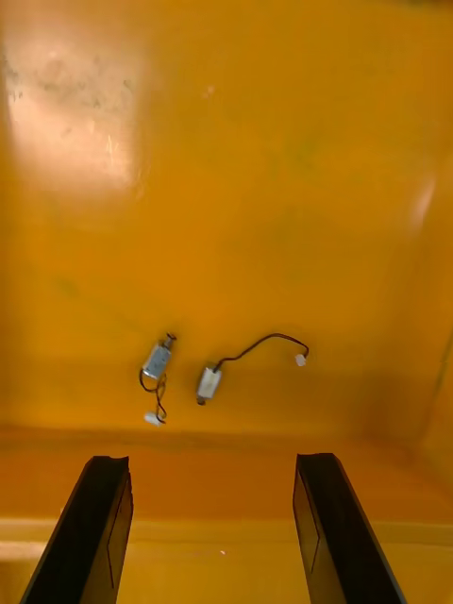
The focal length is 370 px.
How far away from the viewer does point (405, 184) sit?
215mm

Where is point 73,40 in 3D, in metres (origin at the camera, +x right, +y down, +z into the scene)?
(-0.071, -0.125, 0.181)

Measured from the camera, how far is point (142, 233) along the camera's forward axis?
8.36 inches

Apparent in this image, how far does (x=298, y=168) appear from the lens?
208mm

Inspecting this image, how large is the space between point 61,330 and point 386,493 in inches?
8.81

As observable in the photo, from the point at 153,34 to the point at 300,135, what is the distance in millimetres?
91

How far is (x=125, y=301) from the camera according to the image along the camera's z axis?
22.4 centimetres

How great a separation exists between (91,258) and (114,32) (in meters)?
0.116

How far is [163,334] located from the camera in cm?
23.2

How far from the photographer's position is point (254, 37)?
18.7cm

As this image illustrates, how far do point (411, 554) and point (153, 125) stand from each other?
0.932 ft

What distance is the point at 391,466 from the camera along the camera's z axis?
0.249 m

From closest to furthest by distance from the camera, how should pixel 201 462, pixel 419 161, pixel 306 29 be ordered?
pixel 306 29 → pixel 419 161 → pixel 201 462

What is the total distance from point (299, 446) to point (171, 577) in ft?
0.516

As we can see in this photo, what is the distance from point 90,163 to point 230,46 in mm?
95

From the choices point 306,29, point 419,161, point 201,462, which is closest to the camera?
point 306,29

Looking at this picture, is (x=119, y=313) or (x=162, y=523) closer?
(x=162, y=523)

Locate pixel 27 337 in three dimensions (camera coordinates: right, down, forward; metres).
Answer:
(-0.116, 0.027, 0.227)

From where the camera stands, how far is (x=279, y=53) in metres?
0.190

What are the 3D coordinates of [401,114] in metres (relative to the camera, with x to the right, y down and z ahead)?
(0.102, -0.099, 0.203)

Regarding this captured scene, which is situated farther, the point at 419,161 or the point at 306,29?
the point at 419,161

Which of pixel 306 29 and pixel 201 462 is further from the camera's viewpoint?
pixel 201 462

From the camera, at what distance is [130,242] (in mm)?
213
